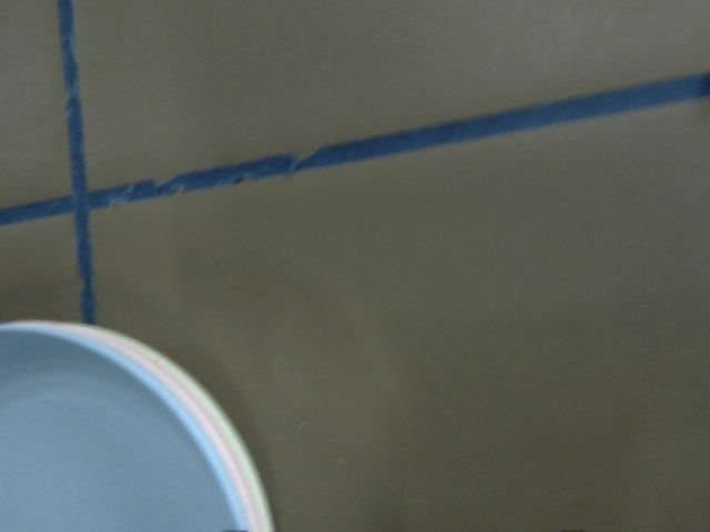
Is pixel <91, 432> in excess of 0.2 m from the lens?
Yes
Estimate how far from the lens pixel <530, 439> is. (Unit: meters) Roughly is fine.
0.23 m
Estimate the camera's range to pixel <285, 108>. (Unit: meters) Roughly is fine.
0.26 m
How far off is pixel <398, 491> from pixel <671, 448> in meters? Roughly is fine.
0.12 m
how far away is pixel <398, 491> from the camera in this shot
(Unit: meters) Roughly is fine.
0.24 m
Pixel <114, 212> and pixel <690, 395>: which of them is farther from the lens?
Pixel <114, 212>
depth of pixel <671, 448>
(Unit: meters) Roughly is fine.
0.21 m
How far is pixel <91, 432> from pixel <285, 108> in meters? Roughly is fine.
0.20 m
